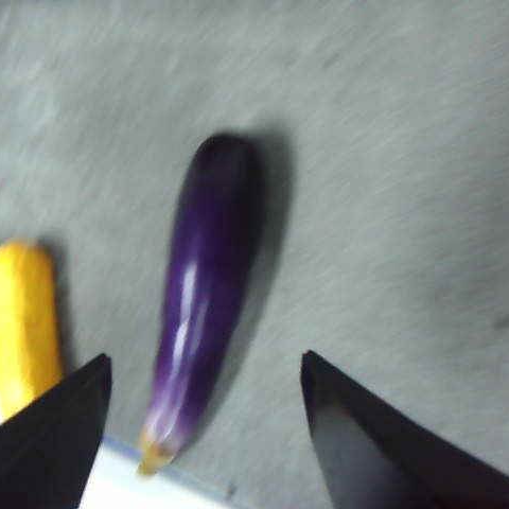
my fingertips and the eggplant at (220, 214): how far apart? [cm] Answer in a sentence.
The fingertips are 13.6 centimeters from the eggplant.
